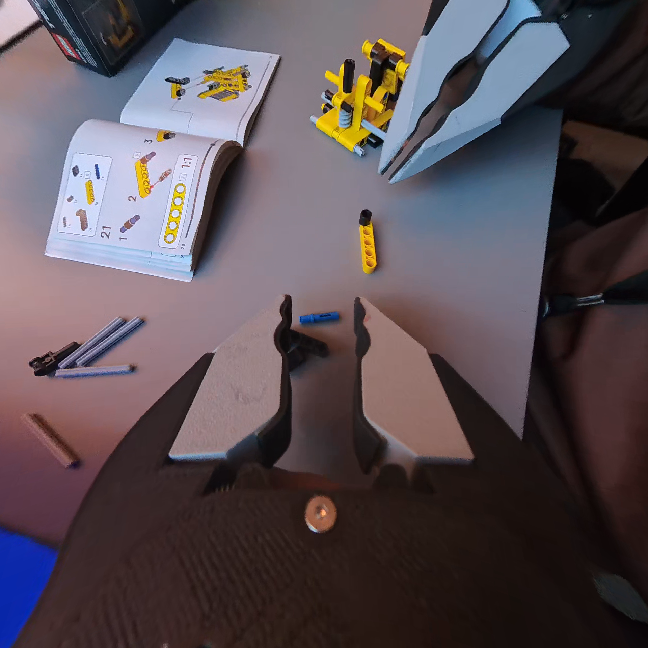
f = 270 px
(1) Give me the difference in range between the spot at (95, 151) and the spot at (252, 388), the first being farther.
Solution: about 10.0 cm
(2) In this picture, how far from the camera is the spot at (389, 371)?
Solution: about 8.6 cm
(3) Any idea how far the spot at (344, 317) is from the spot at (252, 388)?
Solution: about 10.0 cm
